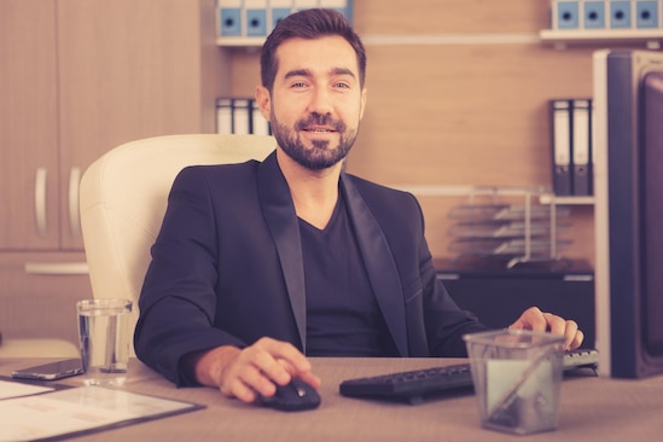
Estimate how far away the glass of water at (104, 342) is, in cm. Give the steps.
Opposite edges: (104, 299), (104, 384)
Real size across the line of sight ≈ 11.3 cm
Size in pixels = 384 - 299 = 85 px
Focal length ≈ 980 px
Depth = focal length × real size / size in pixels = 980 × 11.3 / 85 = 130.3 cm
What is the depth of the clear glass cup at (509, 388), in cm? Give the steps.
Opposite edges: (514, 329), (514, 434)
Real size across the line of sight ≈ 11.1 cm
Size in pixels = 434 - 329 = 105 px
Depth = focal length × real size / size in pixels = 980 × 11.1 / 105 = 103.6 cm
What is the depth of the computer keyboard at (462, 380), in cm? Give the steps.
Opposite edges: (340, 394), (599, 357)
Real size across the line of sight ≈ 31.5 cm
Size in pixels = √((599 - 340)² + (394 - 357)²) = 262 px
Depth = focal length × real size / size in pixels = 980 × 31.5 / 262 = 117.8 cm
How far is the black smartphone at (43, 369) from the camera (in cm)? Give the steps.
Opposite edges: (12, 378), (82, 362)
Real size across the line of sight ≈ 9.8 cm
Size in pixels = √((82 - 12)² + (378 - 362)²) = 72 px
Depth = focal length × real size / size in pixels = 980 × 9.8 / 72 = 133.4 cm
